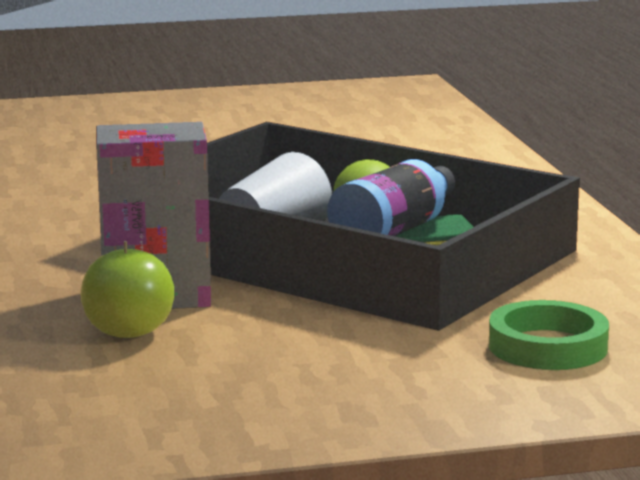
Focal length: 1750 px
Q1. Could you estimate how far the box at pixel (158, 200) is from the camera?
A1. 1.54 m

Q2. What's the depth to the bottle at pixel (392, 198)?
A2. 1.60 m

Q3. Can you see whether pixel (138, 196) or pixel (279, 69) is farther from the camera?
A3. pixel (279, 69)

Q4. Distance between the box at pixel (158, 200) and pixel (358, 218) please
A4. 0.19 m

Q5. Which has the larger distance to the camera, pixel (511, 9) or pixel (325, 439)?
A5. pixel (511, 9)

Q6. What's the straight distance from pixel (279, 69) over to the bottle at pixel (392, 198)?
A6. 3.83 m

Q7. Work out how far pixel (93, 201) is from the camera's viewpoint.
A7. 1.88 m

